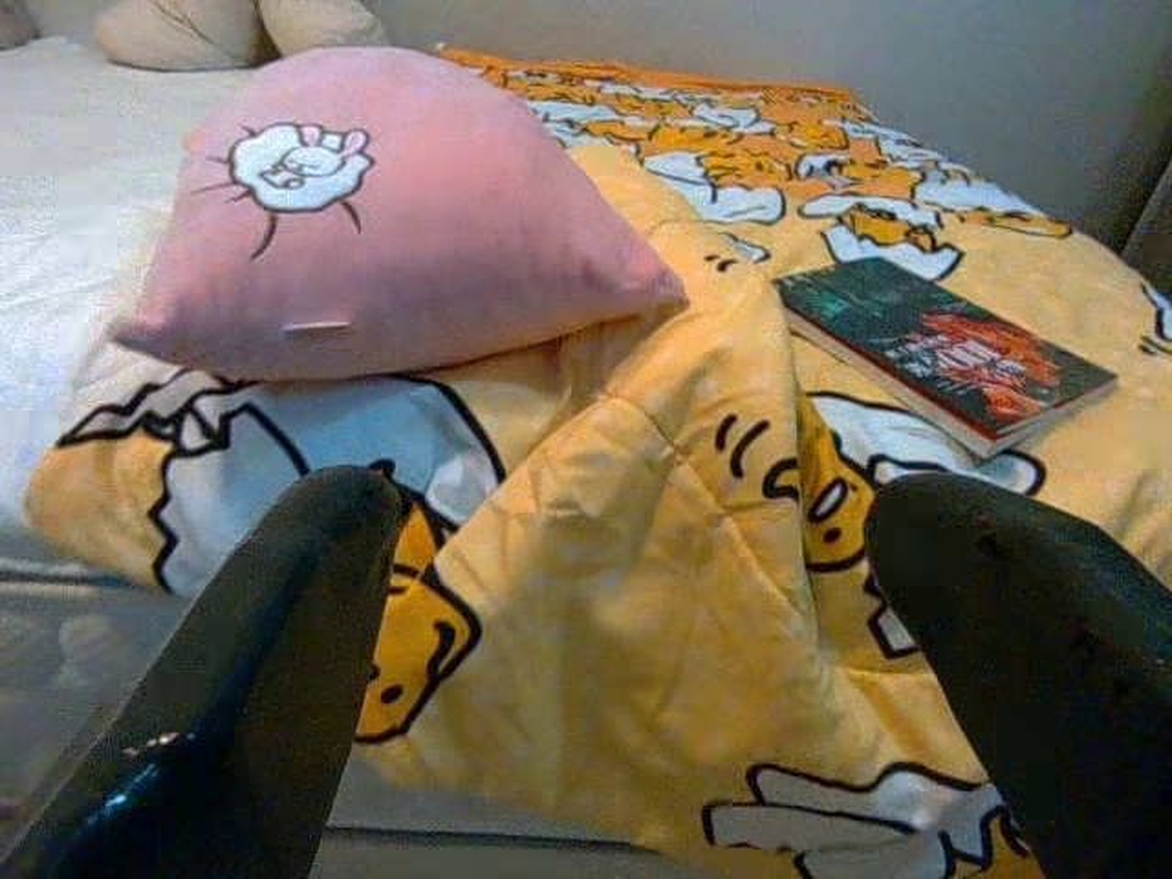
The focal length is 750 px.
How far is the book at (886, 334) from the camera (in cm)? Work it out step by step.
Physical size ≈ 20.5 cm
Endpoints: (778, 280), (1055, 419)
Apparent size = √((1055 − 778)² + (419 − 280)²) = 310 px
Depth = focal length × physical size / apparent size = 750 × 20.5 / 310 = 49.6 cm
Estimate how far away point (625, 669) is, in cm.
40.2
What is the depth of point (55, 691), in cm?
46.9
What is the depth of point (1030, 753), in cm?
7.5
